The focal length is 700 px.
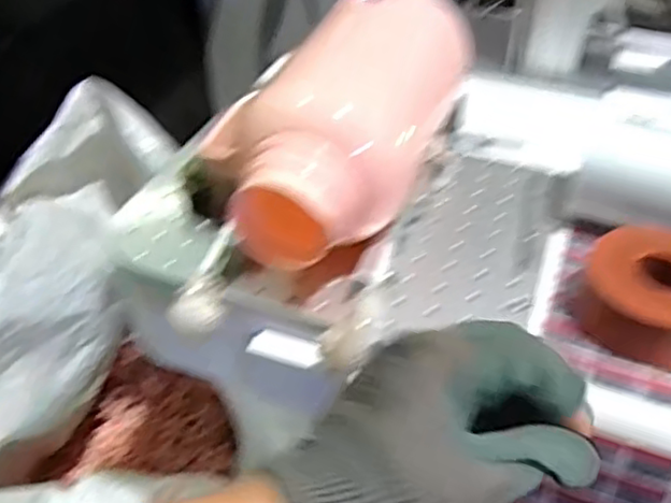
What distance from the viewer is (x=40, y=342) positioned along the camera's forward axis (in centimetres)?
78.1

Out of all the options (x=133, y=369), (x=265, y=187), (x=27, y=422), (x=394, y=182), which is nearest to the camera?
(x=265, y=187)

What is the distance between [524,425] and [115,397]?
87.6 cm

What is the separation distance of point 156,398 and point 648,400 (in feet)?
2.504

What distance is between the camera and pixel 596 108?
675mm

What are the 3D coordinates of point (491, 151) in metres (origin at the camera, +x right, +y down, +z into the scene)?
(0.144, -0.093, 0.641)

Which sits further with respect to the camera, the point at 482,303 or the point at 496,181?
the point at 496,181

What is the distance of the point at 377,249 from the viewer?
0.498 meters

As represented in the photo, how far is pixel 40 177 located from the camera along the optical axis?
912 mm

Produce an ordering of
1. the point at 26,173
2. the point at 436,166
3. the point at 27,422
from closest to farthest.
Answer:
the point at 436,166, the point at 27,422, the point at 26,173

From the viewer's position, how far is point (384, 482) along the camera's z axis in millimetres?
255

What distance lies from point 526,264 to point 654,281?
3.82 inches

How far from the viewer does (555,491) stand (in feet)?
1.543

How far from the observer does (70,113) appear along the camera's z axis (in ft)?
3.005

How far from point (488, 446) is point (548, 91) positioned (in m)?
0.536

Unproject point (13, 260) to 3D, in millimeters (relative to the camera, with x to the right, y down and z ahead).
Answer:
(-341, 10, 754)

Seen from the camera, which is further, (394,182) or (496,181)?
(496,181)

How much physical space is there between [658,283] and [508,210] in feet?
0.484

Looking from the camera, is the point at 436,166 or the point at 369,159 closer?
the point at 369,159

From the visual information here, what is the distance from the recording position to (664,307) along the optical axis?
0.451 metres

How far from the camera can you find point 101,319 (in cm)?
87.6

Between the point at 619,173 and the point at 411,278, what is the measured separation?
0.580 feet

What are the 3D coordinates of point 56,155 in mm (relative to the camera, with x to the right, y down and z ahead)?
(-361, -125, 921)
